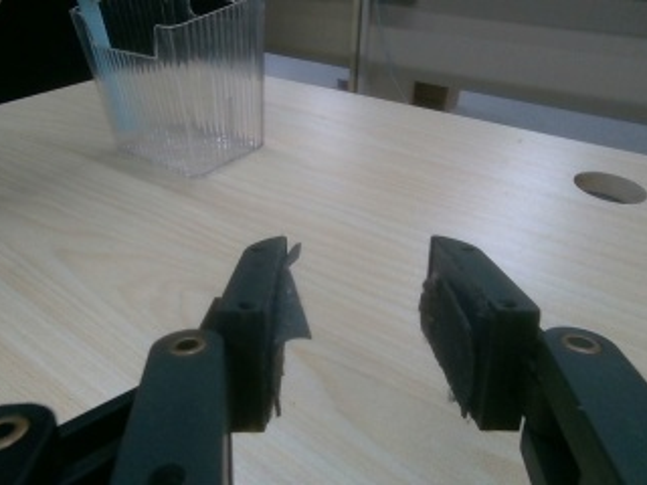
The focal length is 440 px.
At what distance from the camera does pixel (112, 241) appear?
263 mm.

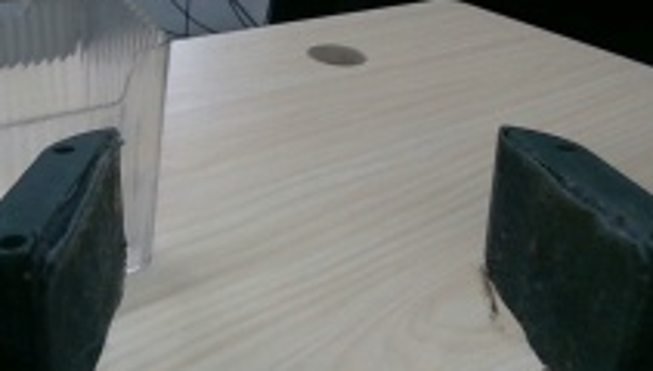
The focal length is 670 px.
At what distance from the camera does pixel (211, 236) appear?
319 mm.

